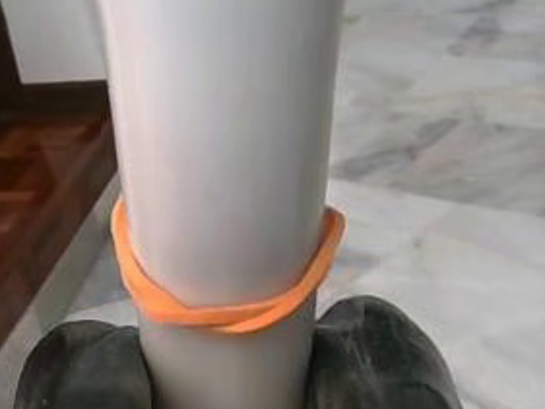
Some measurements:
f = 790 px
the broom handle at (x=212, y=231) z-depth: 73 millimetres.
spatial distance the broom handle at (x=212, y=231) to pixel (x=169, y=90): 14 millimetres.
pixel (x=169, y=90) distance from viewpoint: 67 millimetres.
